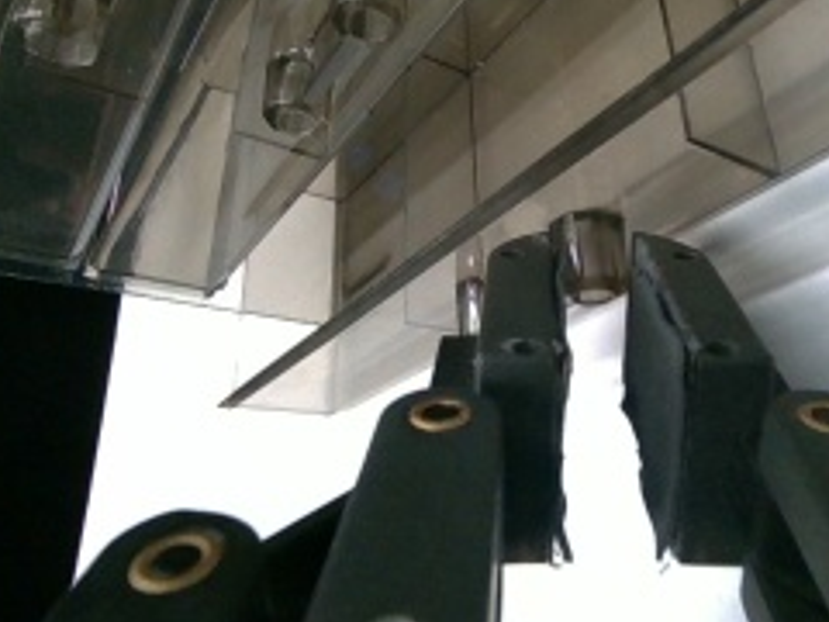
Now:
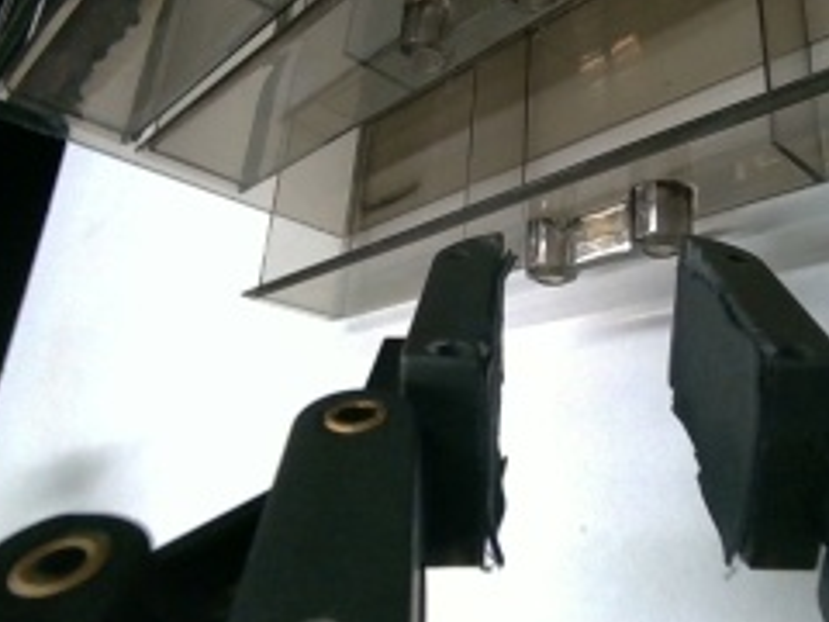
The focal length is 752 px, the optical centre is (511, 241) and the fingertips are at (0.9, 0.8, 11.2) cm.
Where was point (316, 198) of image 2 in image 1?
[289, 290]
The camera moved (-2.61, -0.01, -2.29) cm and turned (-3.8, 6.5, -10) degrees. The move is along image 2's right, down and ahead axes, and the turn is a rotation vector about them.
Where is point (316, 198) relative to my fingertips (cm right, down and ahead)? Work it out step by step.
In image 1: (289, 290)
Lens distortion: small
Corrected for the turn = (289, 290) rotated by (3.8, -6.5, 10) degrees = (192, 193)
Shift in x = 192 - 316 = -124 px
Pixels from centre = 192 - 511 = -319 px
Depth = (focal length * move right - pixels from centre * move ahead) / shift = (752 * (-2.61) - (-319) * (-2.29)) / (-124) = (-1962.72 - 730.51) / (-124) = -2693.23 / (-124) = 21.7 cm
Right of the camera = (x - centre x) * depth / focal length = (316 - 511) * 21.7 / 752 = -5.6 cm
Down from the camera = (y - centre y) * depth / focal length = (198 - 241) * 21.7 / 752 = -1.2 cm
From the fingertips = (right, down, depth) - fingertips = (-5.6, -1.2, 21.7) - (0.9, 0.8, 11.2) = (-6.5, -2.0, 10.5) cm
Between the fingers? no
